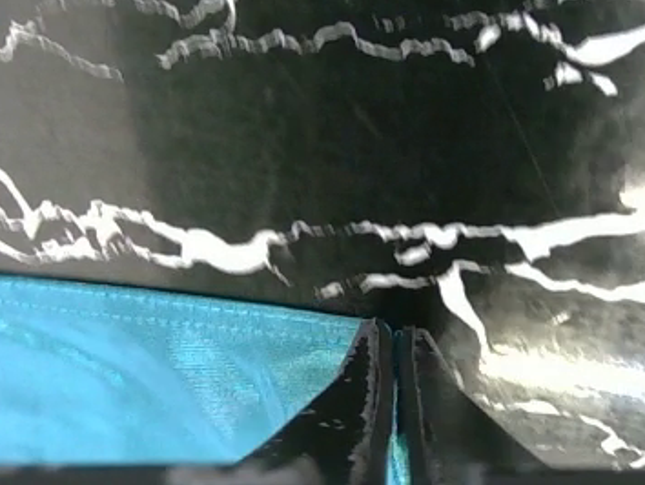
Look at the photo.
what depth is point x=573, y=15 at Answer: About 10.7 centimeters.
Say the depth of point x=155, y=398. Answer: About 18.1 centimeters.
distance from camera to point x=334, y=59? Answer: About 12.2 centimeters.
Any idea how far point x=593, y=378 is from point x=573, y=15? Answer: About 7.5 centimeters.
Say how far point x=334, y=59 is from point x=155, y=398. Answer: About 10.1 centimeters.
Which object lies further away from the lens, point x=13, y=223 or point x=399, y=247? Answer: Point x=13, y=223.
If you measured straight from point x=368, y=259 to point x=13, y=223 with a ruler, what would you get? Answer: About 7.9 centimeters.
